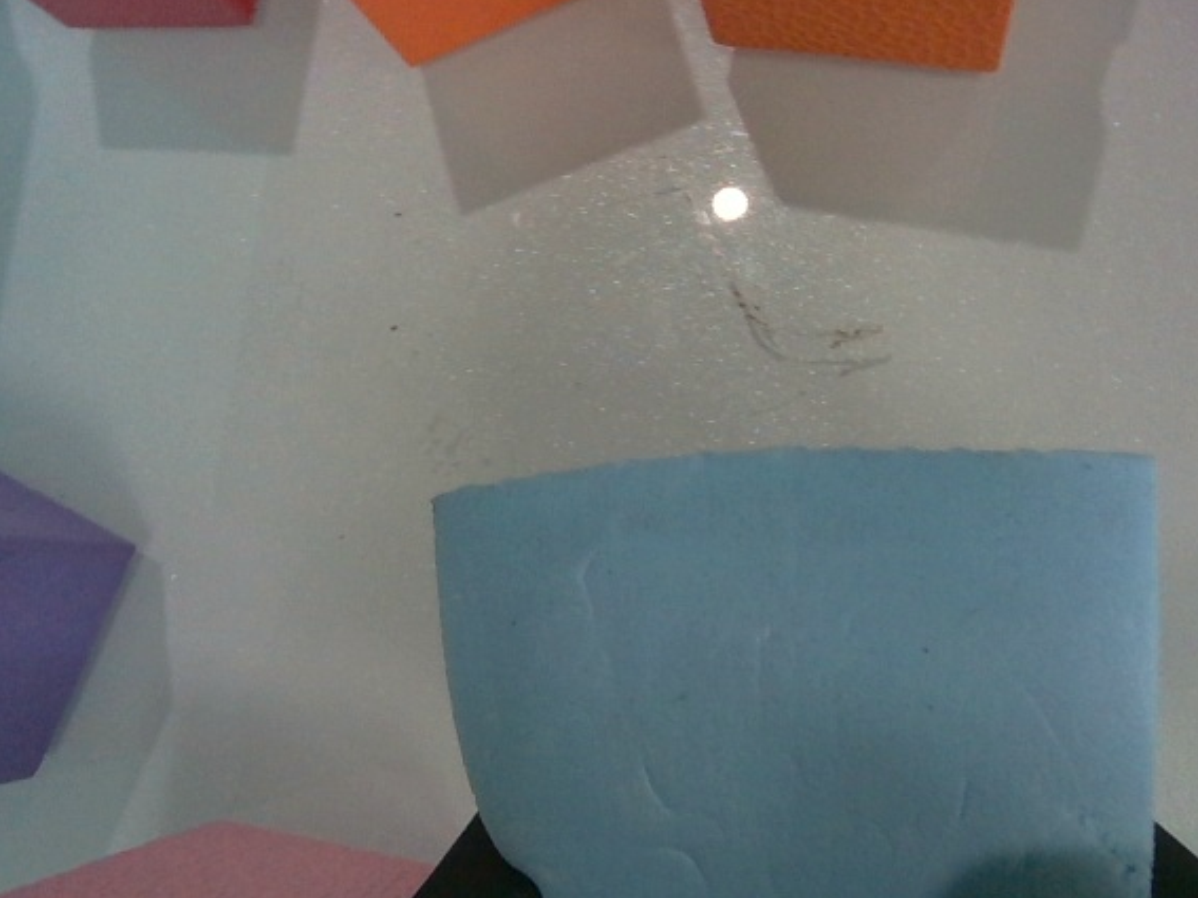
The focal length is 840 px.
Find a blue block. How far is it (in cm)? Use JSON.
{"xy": [806, 713], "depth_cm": 6.3}
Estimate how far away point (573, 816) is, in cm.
6.6
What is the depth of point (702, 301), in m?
0.180
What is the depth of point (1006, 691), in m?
0.061
